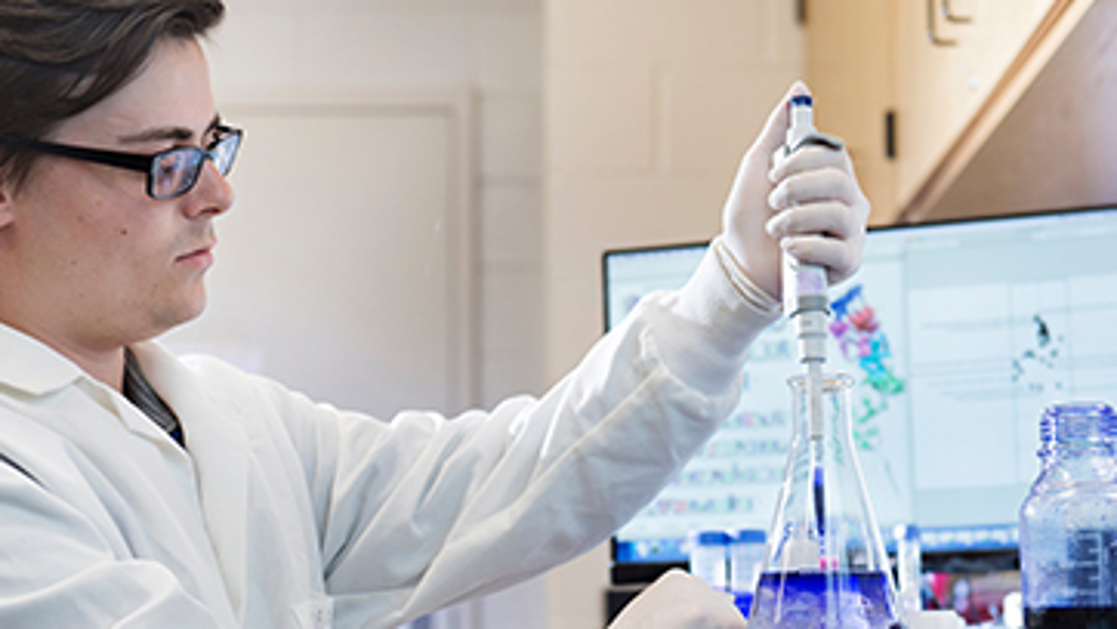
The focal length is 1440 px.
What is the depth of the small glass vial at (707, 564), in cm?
159.7
